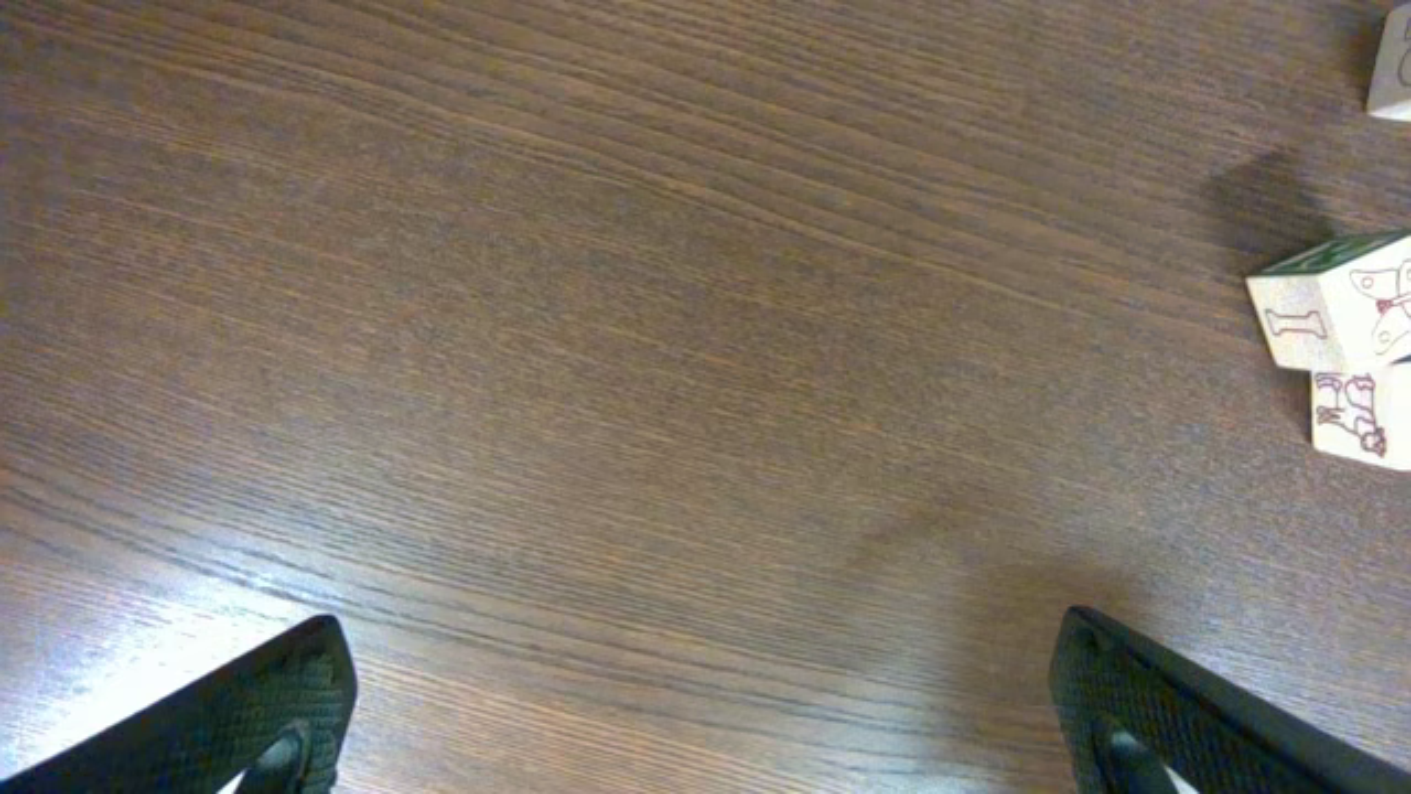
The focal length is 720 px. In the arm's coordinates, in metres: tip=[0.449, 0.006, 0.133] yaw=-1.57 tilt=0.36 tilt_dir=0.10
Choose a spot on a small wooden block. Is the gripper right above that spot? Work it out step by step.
Small wooden block: pixel (1359, 426)
Where the gripper would land: (721, 458)
Gap right in the image ≈ 0.188 m
Gap up in the image ≈ 0.016 m
Image right, in the arm's axes = (cos(yaw), sin(yaw)) = (cos(-1.57), sin(-1.57)) = (0.001, -1.000)
Image up, in the arm's axes = (-sin(yaw), cos(yaw)) = (1.000, 0.001)
Move = gap right · image right + gap up · image up = 0.188 · (0.001, -1.000) + 0.016 · (1.000, 0.001) = (0.016, -0.188) m
New position = tip + move = (0.449, 0.006) + (0.016, -0.188) = (0.465, -0.182) m
Length of the move = √(0.016² + (-0.188)²) = 0.189 m
Lined up (within 0.02 m)? 0.189 ≥ 0.02, so no
